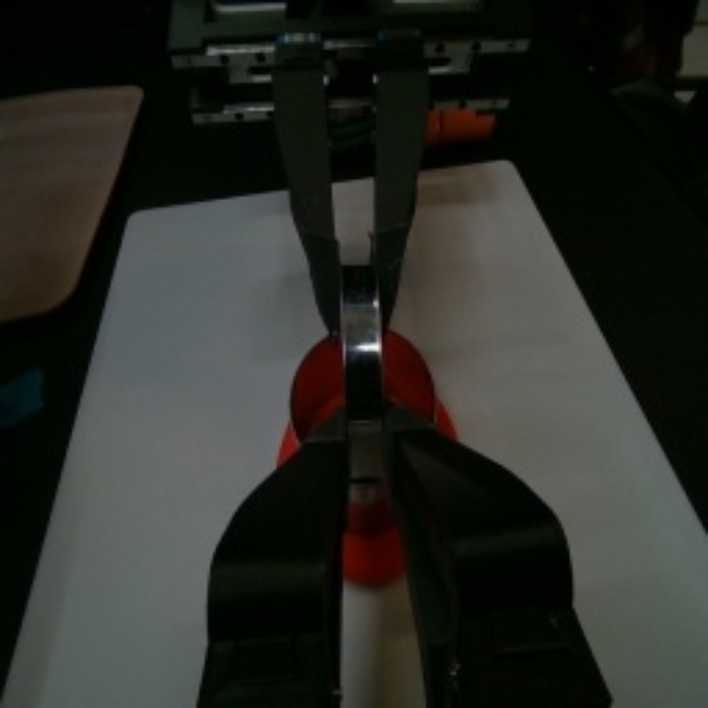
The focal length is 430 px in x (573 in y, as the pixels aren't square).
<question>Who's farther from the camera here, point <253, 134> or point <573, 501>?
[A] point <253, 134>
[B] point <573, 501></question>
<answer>A</answer>
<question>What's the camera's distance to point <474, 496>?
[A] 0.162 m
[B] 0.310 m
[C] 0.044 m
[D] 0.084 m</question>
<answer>D</answer>
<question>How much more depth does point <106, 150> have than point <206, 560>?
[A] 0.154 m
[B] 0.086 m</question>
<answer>A</answer>
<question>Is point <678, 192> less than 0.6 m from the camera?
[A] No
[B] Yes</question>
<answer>B</answer>
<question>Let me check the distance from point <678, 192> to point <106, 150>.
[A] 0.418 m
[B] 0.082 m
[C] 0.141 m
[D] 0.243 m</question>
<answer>A</answer>
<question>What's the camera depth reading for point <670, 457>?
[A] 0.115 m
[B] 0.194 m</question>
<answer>B</answer>
